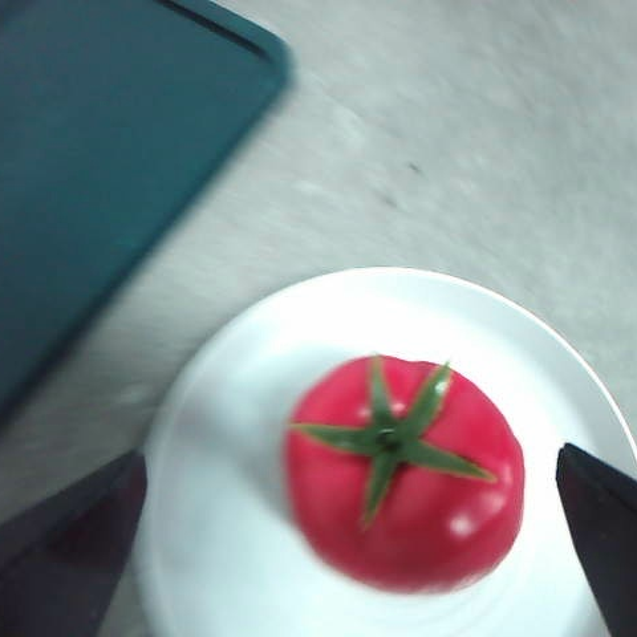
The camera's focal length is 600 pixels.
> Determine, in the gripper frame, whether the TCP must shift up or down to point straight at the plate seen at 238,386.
down
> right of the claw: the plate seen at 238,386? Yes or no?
No.
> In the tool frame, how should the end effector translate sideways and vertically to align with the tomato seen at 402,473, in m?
0.013 to the right; 0.034 down
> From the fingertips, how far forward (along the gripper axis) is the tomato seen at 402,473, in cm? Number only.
4.5
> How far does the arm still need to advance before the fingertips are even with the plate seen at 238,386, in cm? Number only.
11.9
